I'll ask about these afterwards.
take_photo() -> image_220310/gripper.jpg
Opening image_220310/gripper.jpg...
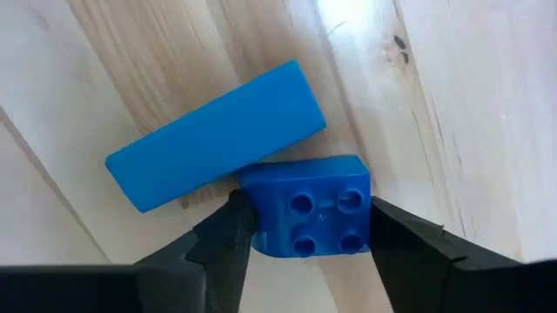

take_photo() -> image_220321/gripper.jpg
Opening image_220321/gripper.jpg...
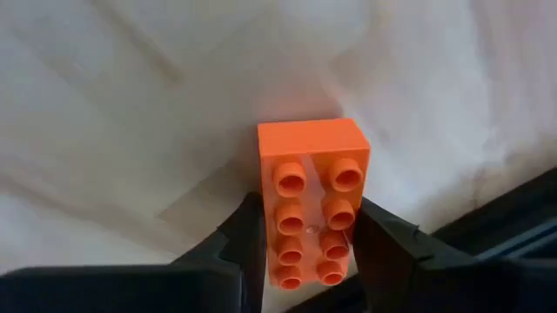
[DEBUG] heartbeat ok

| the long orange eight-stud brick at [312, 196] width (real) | 0.03 metres |
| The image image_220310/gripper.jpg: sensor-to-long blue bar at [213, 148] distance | 0.09 metres |
